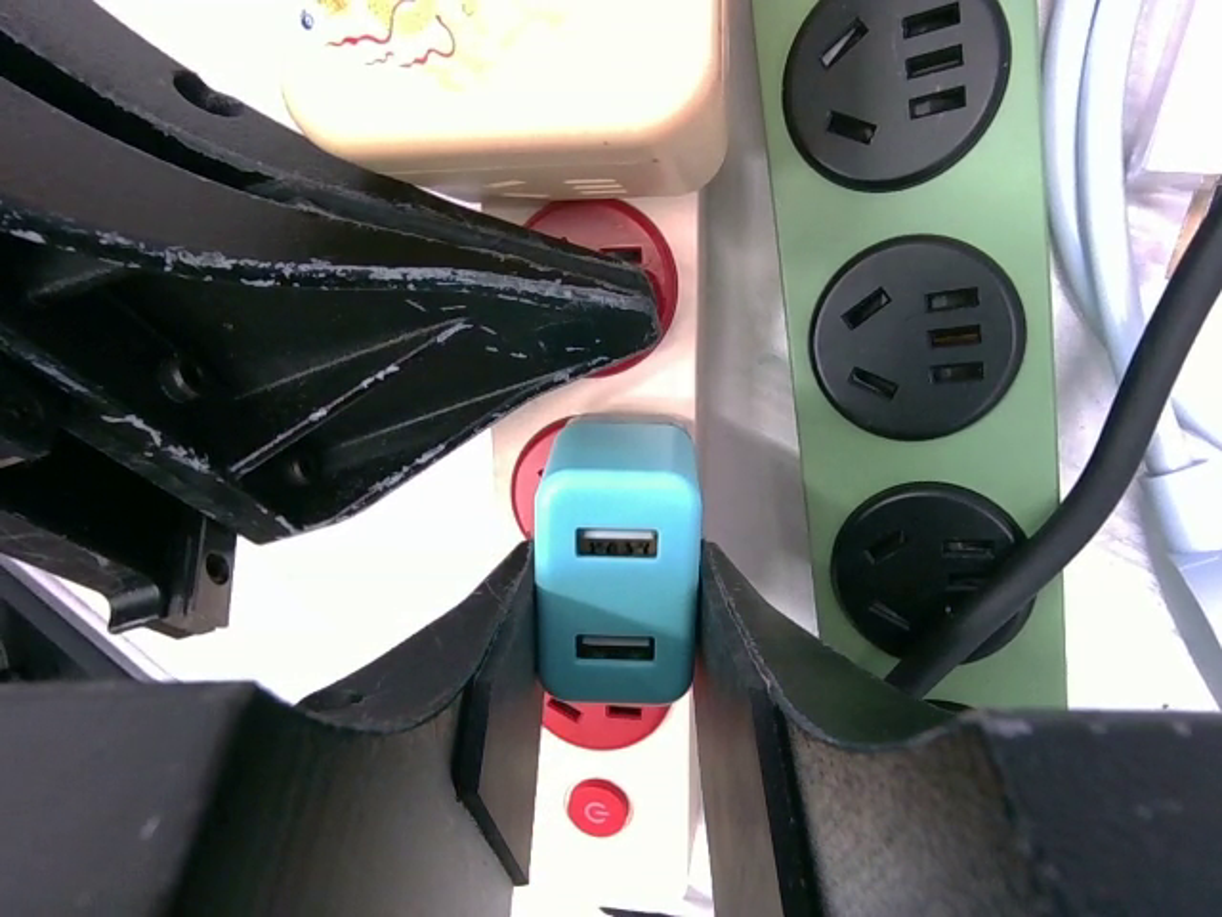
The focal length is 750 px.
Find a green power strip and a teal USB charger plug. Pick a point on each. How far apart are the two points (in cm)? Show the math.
Green power strip: pixel (917, 287), depth ≈ 13.5 cm
Teal USB charger plug: pixel (615, 564), depth ≈ 11.9 cm
Gap across the image ≈ 7.2 cm
Depth gap = 13.5 - 11.9 = 1.6 cm
Total distance = √(gap across the image² + depth gap²) = √(7.2² + 1.6²) = 7.4 cm
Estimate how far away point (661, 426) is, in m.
0.144
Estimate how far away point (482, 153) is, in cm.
10.3
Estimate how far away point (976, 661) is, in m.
0.148
